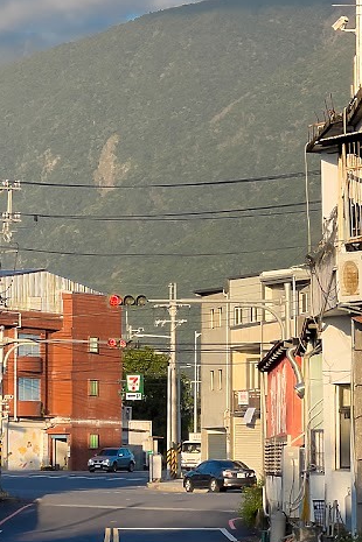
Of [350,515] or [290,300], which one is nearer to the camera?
[350,515]

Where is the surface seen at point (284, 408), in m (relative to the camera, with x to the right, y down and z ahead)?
(3.02, 4.02, 45.95)

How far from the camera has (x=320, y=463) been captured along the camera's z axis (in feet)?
119

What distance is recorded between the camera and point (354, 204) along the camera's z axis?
32.1m

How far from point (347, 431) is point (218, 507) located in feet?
85.6

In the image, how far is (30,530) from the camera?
4361 cm

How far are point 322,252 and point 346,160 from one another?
3.77 meters

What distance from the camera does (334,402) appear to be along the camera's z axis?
34.4 m

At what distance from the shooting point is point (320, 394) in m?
37.0

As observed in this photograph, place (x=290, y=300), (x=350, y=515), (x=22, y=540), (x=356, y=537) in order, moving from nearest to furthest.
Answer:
(x=356, y=537) → (x=350, y=515) → (x=22, y=540) → (x=290, y=300)

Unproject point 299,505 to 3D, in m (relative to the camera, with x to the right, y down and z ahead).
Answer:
(2.90, 5.75, 38.70)

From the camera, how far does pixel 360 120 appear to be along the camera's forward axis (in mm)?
32120

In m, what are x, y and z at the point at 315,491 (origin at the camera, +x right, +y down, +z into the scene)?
(3.06, 5.00, 35.80)

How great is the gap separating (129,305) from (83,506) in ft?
55.7

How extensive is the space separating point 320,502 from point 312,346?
4.29 metres

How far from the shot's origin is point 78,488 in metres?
76.2

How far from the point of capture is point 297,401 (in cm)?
4330

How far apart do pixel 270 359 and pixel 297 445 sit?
248 inches

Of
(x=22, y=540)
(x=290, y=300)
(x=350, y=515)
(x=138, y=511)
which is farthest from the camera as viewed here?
(x=290, y=300)

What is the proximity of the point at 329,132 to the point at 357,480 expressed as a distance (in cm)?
795

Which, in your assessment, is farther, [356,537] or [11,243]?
[11,243]

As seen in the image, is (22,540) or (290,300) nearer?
(22,540)

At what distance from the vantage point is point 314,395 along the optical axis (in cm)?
3755
